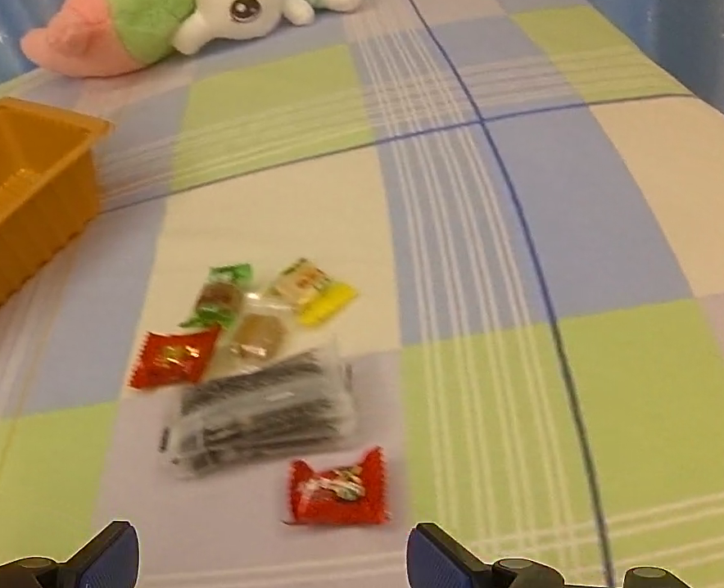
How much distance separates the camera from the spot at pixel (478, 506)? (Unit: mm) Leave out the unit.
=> 222
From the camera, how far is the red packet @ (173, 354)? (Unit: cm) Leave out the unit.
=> 28.4
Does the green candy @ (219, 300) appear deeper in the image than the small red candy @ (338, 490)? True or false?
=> True.
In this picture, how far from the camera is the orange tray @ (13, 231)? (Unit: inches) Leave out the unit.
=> 13.7
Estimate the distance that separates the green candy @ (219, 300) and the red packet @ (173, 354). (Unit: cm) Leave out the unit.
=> 3.9
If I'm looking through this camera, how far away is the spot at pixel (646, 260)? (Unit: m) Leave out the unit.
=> 0.288
